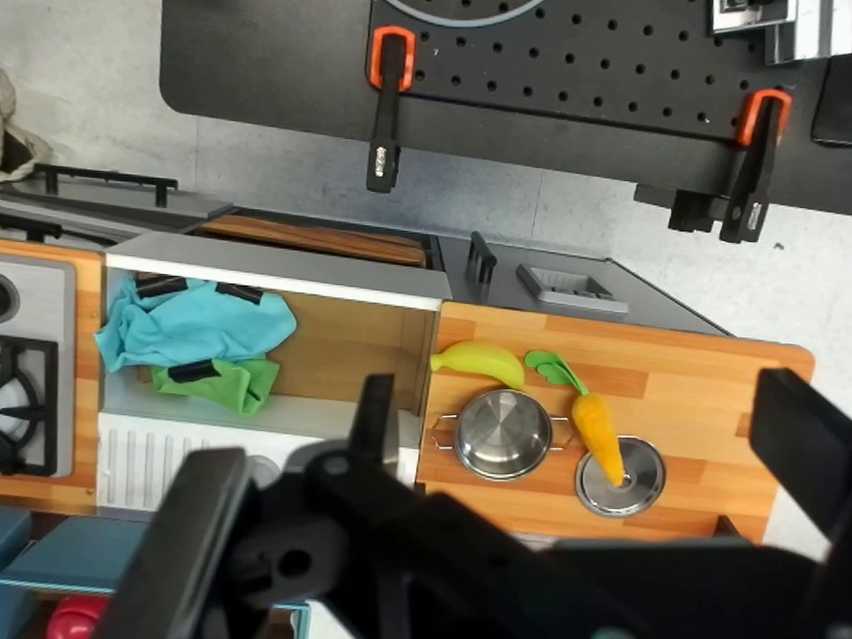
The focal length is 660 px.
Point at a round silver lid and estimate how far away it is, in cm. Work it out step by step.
Location: (645, 484)
Endpoints: (580, 500), (661, 458)
Size in the image = sqrt((661 - 580)^2 + (500 - 458)^2) = 91 px
Physical size ≈ 10.0 cm
Depth = focal length * physical size / size in the image = 660 * 10.0 / 91 = 72.5 cm
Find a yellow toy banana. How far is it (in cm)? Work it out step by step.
Location: (479, 361)
Endpoints: (438, 352), (524, 371)
Size in the image = sqrt((524 - 438)^2 + (371 - 352)^2) = 88 px
Physical size ≈ 8.9 cm
Depth = focal length * physical size / size in the image = 660 * 8.9 / 88 = 66.8 cm
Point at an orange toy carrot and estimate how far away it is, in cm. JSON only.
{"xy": [596, 432], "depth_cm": 67.7}
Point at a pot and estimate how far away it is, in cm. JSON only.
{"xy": [504, 432], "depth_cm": 69.3}
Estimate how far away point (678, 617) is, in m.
0.083
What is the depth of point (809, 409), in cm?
13.8
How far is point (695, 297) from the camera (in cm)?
130.6
